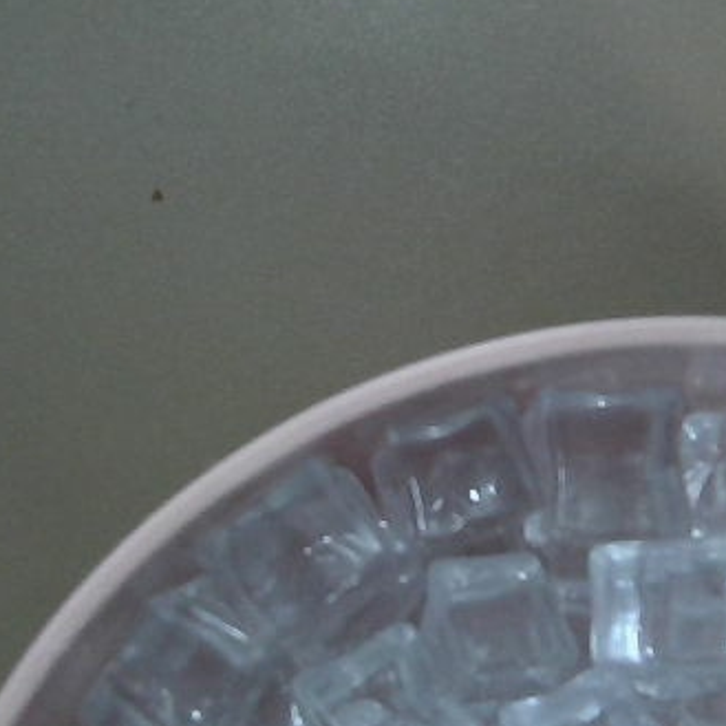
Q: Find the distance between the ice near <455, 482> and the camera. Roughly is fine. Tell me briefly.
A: It's roughly 0.17 meters from the lens.
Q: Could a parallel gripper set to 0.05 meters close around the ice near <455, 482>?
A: yep
